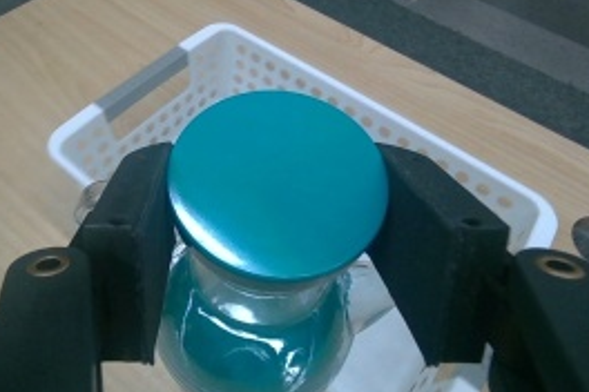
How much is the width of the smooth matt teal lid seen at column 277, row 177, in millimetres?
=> 38 mm
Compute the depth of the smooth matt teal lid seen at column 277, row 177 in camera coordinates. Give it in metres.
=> 0.086 m
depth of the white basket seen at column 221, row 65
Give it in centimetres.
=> 39.7 cm
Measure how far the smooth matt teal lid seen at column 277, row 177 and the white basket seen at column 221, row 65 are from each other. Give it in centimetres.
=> 32.0 cm
